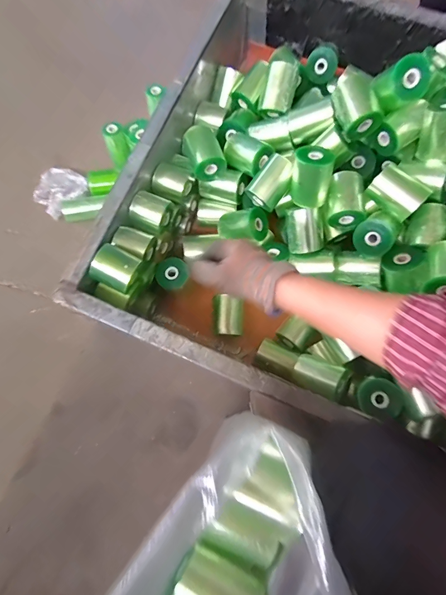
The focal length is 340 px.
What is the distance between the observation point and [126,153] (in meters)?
0.800

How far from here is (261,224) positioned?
665mm

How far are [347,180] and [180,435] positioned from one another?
56.5 centimetres

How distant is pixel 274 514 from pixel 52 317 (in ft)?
2.035

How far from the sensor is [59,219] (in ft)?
2.689

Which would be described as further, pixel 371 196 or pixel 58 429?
pixel 58 429

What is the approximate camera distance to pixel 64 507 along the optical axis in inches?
24.50

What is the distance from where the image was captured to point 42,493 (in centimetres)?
62.5

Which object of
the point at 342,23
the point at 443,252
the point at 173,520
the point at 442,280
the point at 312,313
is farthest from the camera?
the point at 342,23

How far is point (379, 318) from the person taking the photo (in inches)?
12.02

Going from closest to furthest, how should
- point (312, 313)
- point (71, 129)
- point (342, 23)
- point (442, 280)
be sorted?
point (312, 313) → point (442, 280) → point (342, 23) → point (71, 129)

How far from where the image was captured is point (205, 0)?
46.57 inches

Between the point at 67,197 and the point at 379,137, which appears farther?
the point at 67,197

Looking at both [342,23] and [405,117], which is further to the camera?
[342,23]

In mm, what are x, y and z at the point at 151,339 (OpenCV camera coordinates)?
(-111, 66, 533)

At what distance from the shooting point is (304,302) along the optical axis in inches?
13.35

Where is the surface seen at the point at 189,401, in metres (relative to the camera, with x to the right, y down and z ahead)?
(-0.067, 0.206, 0.677)

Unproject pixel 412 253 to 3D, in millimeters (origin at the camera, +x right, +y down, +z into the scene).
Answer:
(336, -78, 607)

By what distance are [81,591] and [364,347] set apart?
0.627 meters

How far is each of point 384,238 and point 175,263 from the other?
1.258 feet

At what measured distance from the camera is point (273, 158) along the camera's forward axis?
62.2cm

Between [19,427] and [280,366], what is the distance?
520mm

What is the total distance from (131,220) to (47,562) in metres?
0.612
